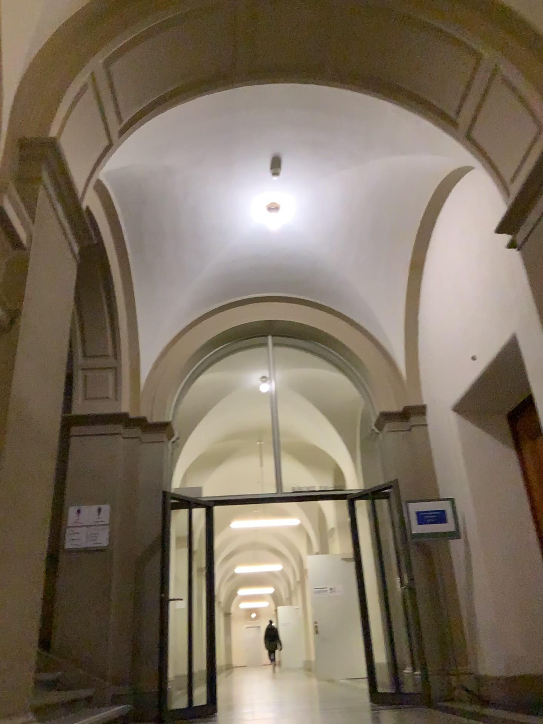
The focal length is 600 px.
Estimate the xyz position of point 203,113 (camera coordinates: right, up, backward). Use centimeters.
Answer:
(-54, 195, -488)

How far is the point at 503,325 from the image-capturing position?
16.0 feet

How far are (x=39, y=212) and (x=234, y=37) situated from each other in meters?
2.15

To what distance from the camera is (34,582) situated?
2.66 metres

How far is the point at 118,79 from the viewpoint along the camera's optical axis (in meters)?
3.94

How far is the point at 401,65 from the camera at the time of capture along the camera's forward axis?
4285 mm

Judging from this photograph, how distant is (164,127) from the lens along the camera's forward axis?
4.82 meters

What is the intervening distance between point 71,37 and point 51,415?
223 cm

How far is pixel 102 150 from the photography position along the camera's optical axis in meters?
4.07

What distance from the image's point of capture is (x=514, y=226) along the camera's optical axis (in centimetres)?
397

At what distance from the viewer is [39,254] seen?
306 cm

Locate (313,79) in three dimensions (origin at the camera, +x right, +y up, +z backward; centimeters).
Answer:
(33, 207, -453)

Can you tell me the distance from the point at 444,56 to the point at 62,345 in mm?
3120

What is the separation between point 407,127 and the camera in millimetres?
4926

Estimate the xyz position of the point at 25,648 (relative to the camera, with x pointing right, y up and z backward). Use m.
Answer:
(-1.04, -1.25, -2.57)

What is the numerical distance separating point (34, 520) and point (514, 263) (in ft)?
12.6
